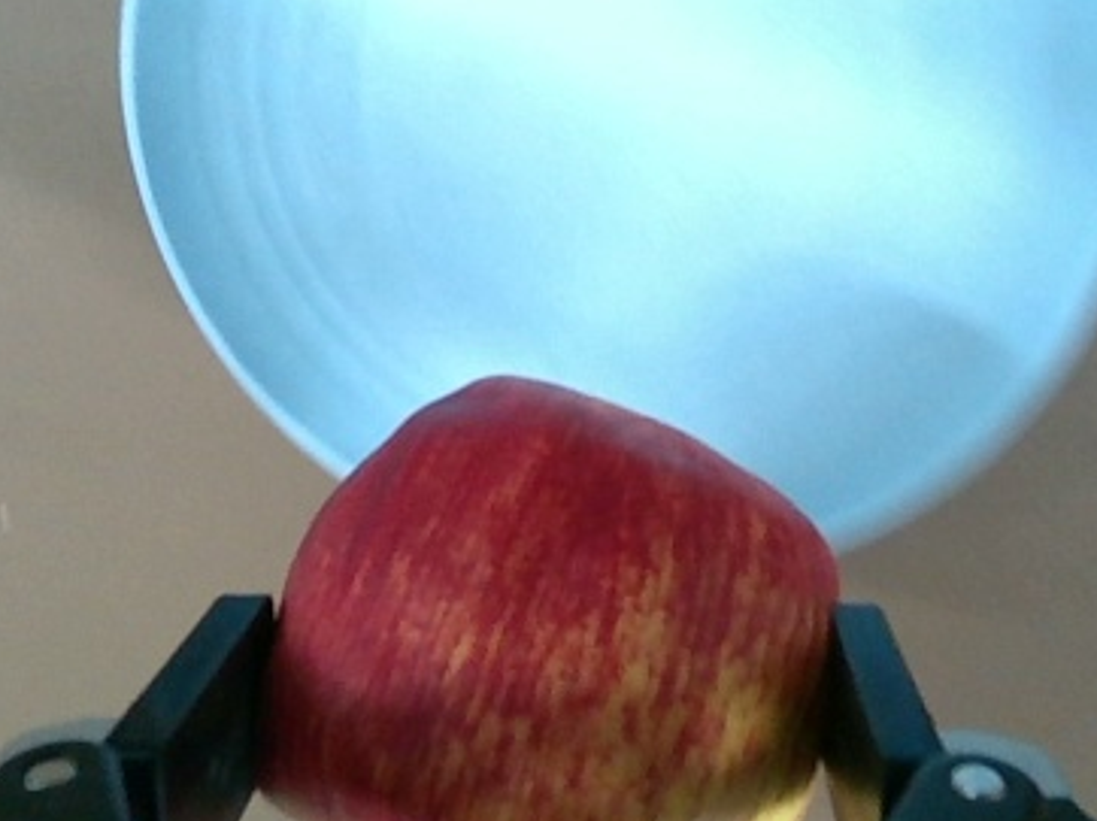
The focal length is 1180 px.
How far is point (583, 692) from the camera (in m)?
0.118
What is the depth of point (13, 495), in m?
0.316
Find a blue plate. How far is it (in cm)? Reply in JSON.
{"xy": [634, 22], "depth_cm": 23.9}
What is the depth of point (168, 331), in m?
0.290
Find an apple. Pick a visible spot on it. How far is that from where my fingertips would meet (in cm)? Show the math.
Where the fingertips would meet: pixel (548, 690), depth ~ 16.4 cm
Apple: pixel (546, 658), depth ~ 11.9 cm
Forward = object depth - fingertip depth = 11.9 - 16.4 = -4.5 cm
Right of the fingertips ~ 0.3 cm
Down from the fingertips ~ -2.0 cm
Straight-line distance = sqrt(forward**2 + right**2 + down**2) = sqrt((-4.5)**2 + 0.3**2 + (-2.0)**2) = 4.9 cm
